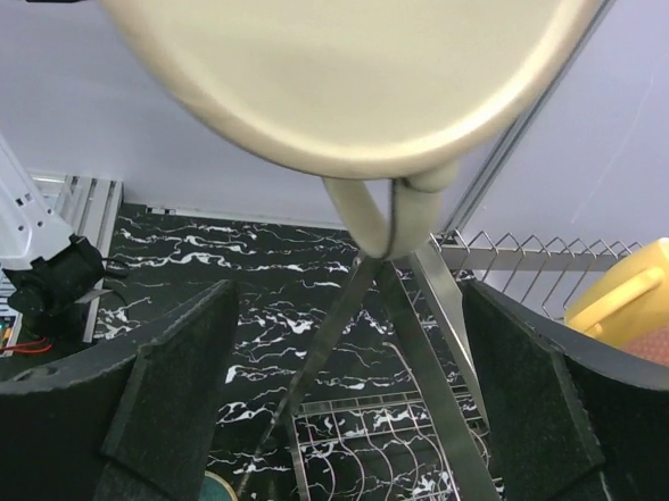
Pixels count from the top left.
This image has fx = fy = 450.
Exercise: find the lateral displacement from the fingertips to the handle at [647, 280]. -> 21.9 cm right.
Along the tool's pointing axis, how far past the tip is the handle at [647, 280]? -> 10.2 cm.
